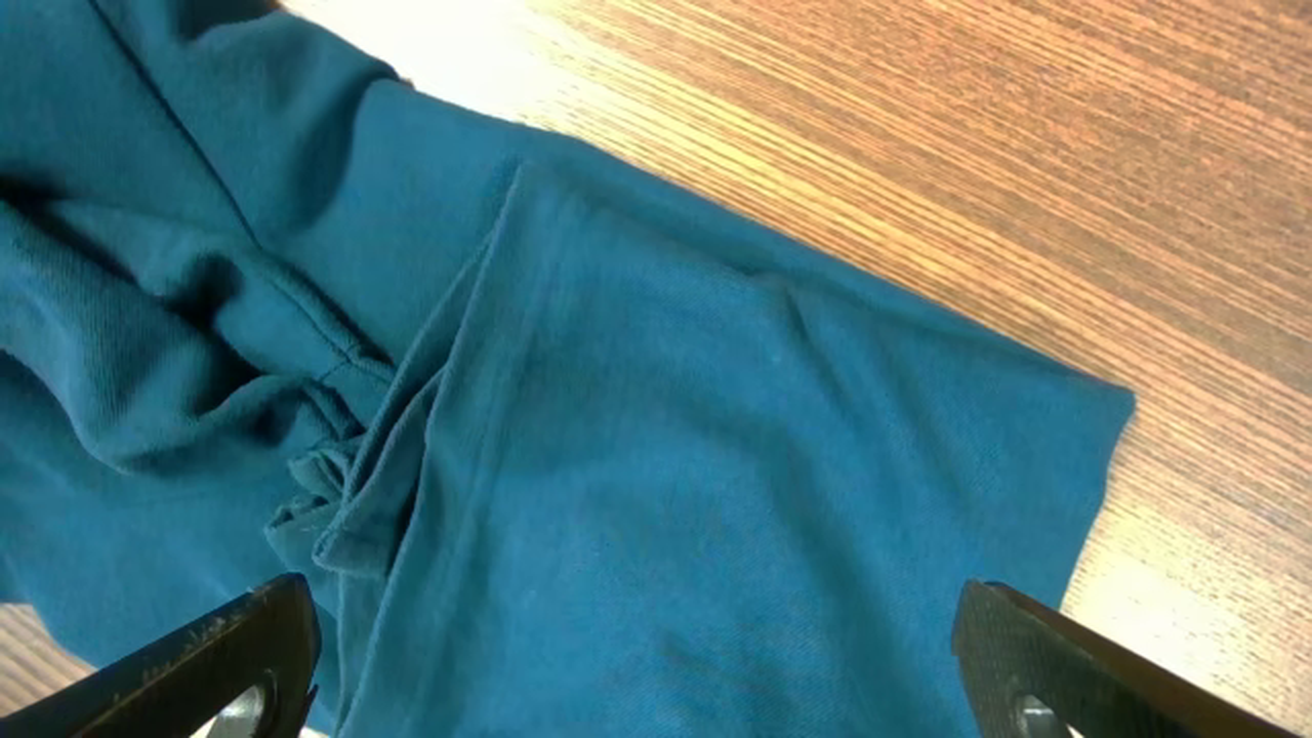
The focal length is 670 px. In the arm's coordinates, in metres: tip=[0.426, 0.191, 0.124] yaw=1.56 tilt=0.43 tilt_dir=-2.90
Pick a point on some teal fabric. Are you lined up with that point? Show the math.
Teal fabric: pixel (417, 365)
Going straight down, the gripper lands at: (694, 470)
Gap right in the image ≈ -0.088 m
Gap up in the image ≈ 0.033 m
Image right, in the arm's axes = (cos(yaw), sin(yaw)) = (cos(1.56), sin(1.56)) = (0.011, 1.000)
Image up, in the arm's axes = (-sin(yaw), cos(yaw)) = (-1.000, 0.011)
Move = gap right × image right + gap up × image up = -0.088 × (0.011, 1.000) + 0.033 × (-1.000, 0.011) = (-0.034, -0.088) m
Goal = tip + move = (0.426, 0.191) + (-0.034, -0.088) = (0.392, 0.103) m
Length of the move = √((-0.034)² + (-0.088)²) = 0.094 m
Lined up (within 0.02 m)? 0.094 ≥ 0.02, so no
